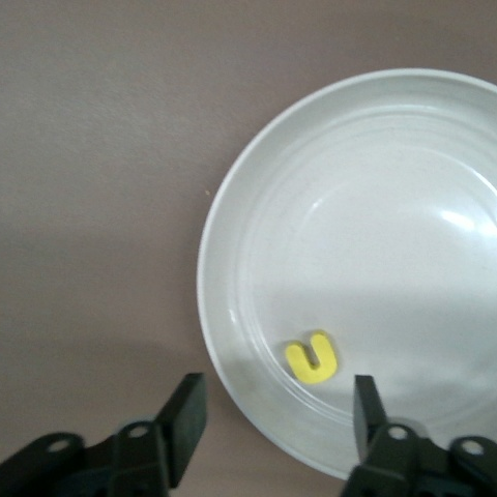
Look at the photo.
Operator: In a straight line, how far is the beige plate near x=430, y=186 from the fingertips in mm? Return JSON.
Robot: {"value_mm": 123}
